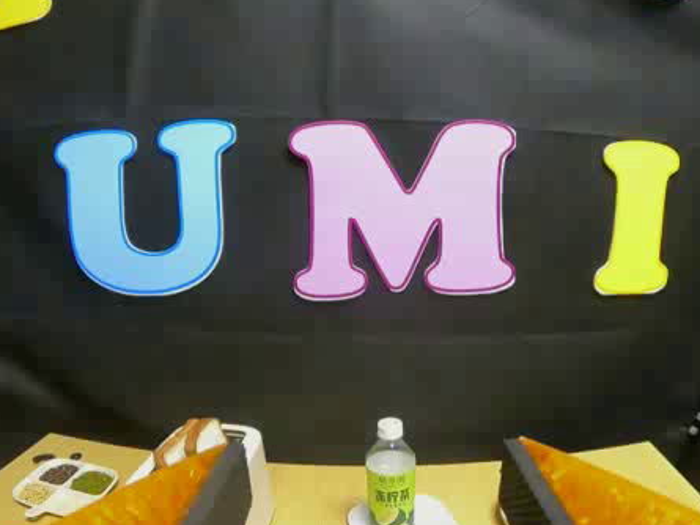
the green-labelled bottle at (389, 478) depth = 55.0 centimetres.
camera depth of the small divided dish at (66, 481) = 69.9 centimetres.
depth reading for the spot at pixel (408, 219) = 78.8 centimetres.
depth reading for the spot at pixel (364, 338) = 83.2 centimetres.
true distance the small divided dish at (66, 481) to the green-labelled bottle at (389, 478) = 56.1 centimetres.
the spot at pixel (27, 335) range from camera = 87.6 centimetres.
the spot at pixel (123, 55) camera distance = 75.7 centimetres.
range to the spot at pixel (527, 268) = 79.9 centimetres.
